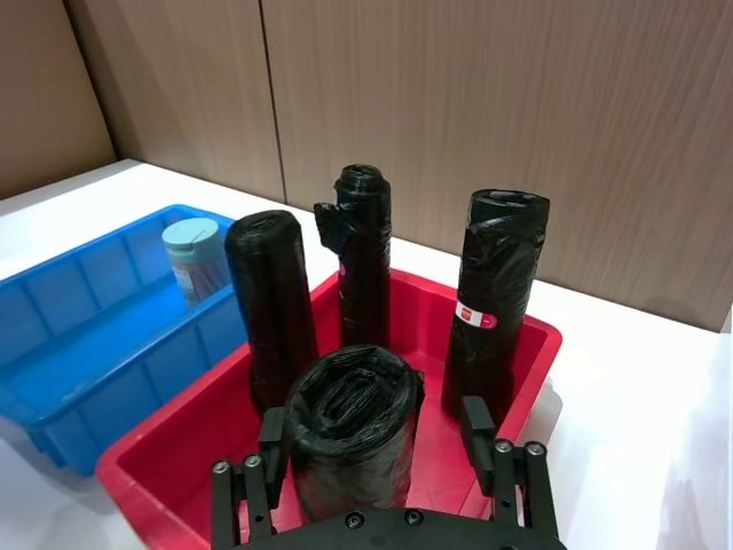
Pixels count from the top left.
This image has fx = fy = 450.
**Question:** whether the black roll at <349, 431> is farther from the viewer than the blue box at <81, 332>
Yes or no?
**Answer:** No

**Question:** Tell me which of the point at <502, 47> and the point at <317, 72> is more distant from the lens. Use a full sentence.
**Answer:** From the camera's viewpoint, the farther of the point at <502, 47> and the point at <317, 72> is the point at <317, 72>.

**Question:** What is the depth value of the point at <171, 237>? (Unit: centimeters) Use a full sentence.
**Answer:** From the look of it, the point at <171, 237> is 39.8 centimeters from the camera.

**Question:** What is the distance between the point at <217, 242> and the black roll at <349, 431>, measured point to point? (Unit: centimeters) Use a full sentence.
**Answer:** The point at <217, 242> and the black roll at <349, 431> sit about 30.8 centimeters from each other.

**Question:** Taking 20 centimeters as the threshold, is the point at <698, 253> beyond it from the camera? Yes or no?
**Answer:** Yes

